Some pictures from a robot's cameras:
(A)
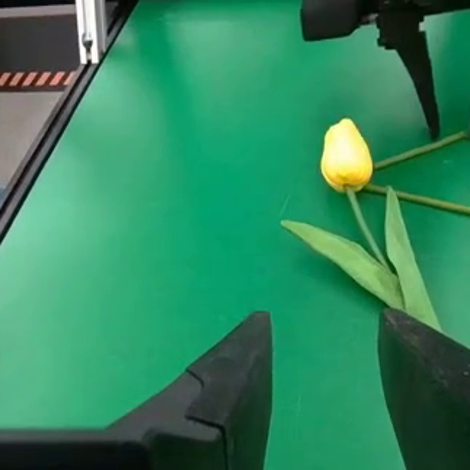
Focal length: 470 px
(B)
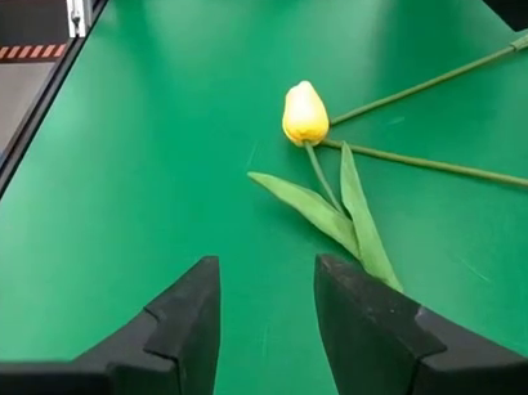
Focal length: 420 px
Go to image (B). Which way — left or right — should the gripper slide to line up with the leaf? right
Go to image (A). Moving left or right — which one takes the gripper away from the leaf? left
